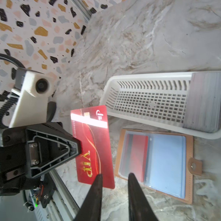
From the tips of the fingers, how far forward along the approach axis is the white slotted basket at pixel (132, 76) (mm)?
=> 254 mm.
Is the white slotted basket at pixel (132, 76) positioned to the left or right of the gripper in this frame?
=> Right.
